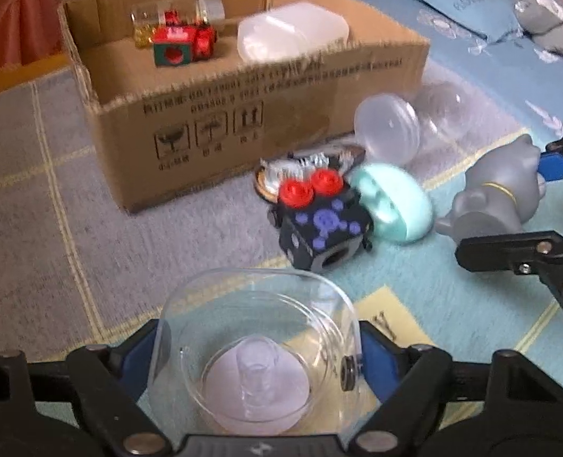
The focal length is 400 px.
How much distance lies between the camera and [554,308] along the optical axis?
21.8 centimetres

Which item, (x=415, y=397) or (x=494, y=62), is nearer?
(x=415, y=397)

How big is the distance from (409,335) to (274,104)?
155mm

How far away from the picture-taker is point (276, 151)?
26.6 centimetres

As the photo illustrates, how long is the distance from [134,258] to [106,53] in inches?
9.71

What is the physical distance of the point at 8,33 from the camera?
1.748ft

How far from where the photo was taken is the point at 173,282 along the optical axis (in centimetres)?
20.7

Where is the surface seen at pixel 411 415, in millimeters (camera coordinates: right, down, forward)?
(25, 36, 67)

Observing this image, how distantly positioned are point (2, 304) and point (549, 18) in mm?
1284

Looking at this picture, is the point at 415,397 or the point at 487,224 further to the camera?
the point at 487,224

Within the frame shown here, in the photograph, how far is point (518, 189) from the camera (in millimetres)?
187

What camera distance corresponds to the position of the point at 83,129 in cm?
28.2

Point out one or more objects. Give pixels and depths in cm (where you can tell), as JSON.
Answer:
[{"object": "white plastic tub", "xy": [292, 31], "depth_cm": 28.9}, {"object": "clear round capsule", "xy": [390, 129]}, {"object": "clear plastic dome container", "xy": [259, 348]}, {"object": "open cardboard box", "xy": [255, 115], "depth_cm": 23.2}, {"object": "blue pillow", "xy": [467, 3], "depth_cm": 84.0}]

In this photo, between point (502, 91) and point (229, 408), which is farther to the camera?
point (502, 91)

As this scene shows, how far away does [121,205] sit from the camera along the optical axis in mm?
223

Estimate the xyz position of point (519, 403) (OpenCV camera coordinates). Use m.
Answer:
(0.050, 0.036, 0.065)

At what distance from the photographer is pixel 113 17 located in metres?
0.34

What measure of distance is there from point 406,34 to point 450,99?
0.373ft
